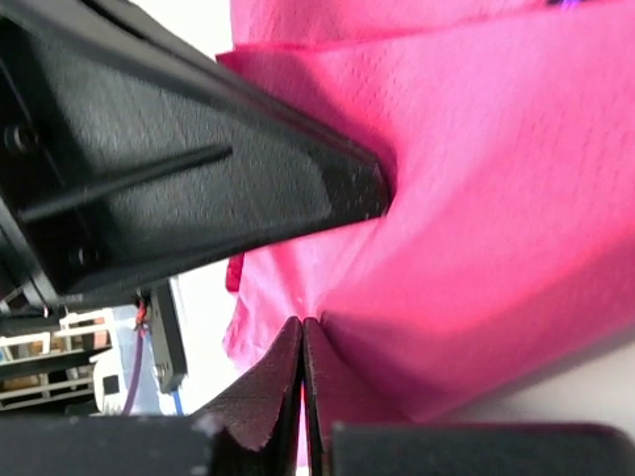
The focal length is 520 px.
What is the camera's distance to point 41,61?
0.111 meters

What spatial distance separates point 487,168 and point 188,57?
0.234ft

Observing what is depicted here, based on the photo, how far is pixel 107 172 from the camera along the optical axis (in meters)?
0.120

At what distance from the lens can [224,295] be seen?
250 mm

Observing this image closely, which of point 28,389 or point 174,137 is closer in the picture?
point 174,137

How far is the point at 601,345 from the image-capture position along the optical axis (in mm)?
73

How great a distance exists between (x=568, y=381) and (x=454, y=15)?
0.066 meters

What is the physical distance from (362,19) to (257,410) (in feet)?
0.289

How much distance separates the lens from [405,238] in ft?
0.357

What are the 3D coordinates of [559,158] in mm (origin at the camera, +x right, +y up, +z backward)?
(36, 12, -77)

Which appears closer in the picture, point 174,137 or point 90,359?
point 174,137

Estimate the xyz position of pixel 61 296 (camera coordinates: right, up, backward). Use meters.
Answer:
(-0.062, -0.014, -0.123)

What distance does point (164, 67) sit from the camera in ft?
0.354

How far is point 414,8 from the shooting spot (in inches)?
4.06

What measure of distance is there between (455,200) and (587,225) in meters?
0.026

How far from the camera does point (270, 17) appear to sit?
15.2 centimetres

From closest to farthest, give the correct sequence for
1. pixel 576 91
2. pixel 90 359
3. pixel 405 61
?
pixel 576 91
pixel 405 61
pixel 90 359

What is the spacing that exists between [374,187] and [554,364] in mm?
50

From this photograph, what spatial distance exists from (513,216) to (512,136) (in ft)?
0.042

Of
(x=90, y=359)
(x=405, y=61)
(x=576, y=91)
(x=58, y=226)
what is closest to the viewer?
(x=576, y=91)

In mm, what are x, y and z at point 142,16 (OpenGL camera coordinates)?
(-42, 53, -126)

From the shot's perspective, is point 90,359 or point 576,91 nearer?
point 576,91

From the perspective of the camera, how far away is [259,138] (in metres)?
0.110
